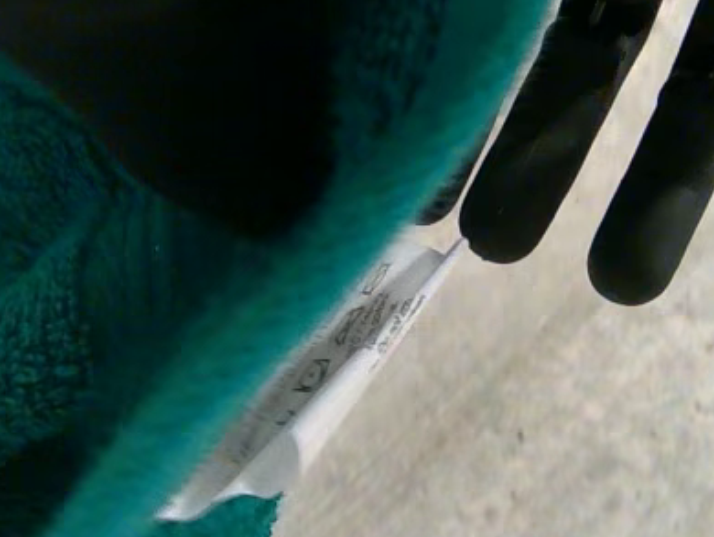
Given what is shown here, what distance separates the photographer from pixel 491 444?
0.703m

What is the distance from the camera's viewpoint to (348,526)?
0.724 meters

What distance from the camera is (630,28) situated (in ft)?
0.448

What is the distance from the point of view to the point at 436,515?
2.290ft

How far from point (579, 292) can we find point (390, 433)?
0.241m

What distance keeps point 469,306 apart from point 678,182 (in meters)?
0.638

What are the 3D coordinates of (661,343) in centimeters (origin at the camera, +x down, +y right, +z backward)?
(7.3, 29.6, -67.8)

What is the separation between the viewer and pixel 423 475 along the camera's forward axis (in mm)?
715

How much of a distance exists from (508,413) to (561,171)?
0.601m

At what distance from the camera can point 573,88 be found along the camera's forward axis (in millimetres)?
137

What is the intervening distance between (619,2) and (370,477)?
65.6 cm

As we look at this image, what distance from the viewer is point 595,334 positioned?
70.3 centimetres

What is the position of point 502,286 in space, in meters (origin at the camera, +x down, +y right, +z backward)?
(0.019, 0.154, -0.752)

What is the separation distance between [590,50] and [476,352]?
619 millimetres

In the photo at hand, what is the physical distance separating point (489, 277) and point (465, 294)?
0.101 feet

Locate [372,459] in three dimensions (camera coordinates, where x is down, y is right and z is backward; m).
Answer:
(0.195, 0.017, -0.739)

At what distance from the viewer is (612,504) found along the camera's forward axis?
64.7 cm

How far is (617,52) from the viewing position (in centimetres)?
13.7
